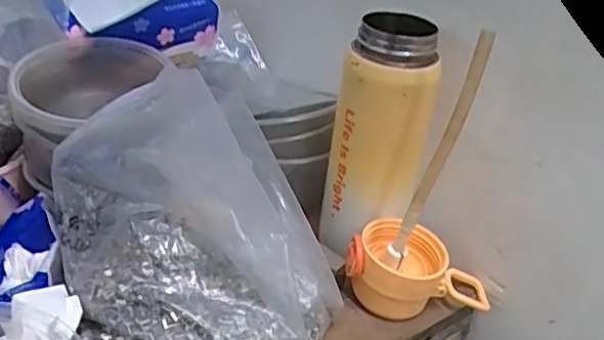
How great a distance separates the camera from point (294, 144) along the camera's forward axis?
48.5 centimetres

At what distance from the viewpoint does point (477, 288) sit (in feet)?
1.568

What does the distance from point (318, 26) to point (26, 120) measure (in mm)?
500

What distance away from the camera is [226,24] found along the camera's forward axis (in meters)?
0.613

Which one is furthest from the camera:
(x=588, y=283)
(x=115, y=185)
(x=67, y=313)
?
(x=588, y=283)

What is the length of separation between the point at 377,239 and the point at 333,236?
39 millimetres

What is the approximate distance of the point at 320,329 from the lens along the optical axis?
15.68 inches

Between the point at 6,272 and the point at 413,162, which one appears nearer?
the point at 6,272

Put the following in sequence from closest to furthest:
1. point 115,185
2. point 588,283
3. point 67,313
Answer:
point 67,313 < point 115,185 < point 588,283

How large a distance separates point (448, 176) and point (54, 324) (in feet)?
0.957

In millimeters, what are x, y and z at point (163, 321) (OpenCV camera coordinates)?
(-82, 89, 354)

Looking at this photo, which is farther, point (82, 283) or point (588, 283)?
point (588, 283)

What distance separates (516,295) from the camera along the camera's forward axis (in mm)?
462

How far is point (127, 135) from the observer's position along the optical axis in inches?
14.52

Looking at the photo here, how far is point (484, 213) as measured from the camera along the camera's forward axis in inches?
17.87

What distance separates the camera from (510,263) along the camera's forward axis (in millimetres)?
457

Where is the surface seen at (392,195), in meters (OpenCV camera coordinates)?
(0.070, 0.019, 0.464)

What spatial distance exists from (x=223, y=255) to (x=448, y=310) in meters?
0.186

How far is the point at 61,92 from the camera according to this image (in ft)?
1.594

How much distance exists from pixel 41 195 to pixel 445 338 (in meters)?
0.324

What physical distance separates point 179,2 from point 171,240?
0.792 ft

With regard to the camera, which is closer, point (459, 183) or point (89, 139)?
point (89, 139)

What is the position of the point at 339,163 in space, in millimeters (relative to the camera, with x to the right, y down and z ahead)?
(28, -5, 454)
